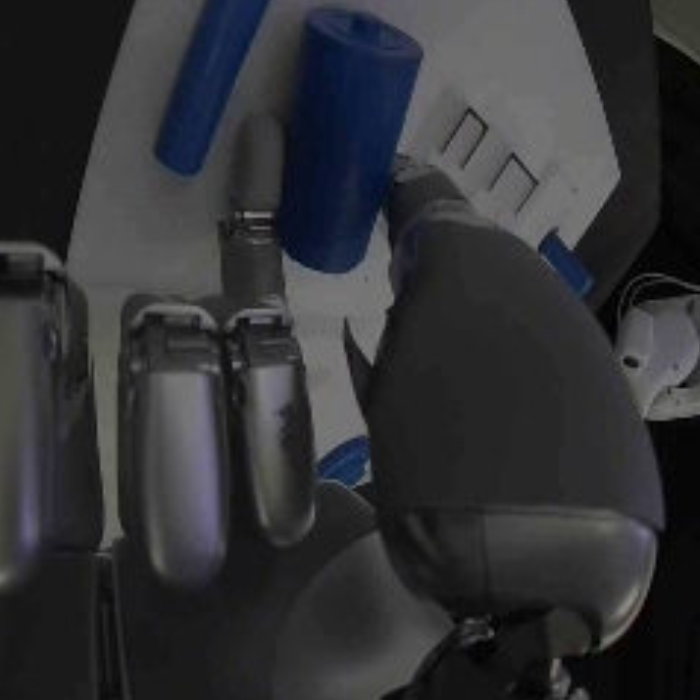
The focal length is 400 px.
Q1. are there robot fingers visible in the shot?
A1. yes, there are

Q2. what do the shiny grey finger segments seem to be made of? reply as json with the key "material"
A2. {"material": "metal"}

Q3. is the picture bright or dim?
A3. pretty dim

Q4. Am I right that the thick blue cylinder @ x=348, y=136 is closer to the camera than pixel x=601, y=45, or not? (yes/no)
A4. yes

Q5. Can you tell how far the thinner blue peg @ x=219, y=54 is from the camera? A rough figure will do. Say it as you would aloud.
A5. seventy-eight millimetres

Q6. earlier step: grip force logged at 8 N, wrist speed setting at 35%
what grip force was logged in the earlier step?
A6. 8 N

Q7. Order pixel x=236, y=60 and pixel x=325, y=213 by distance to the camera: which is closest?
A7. pixel x=236, y=60

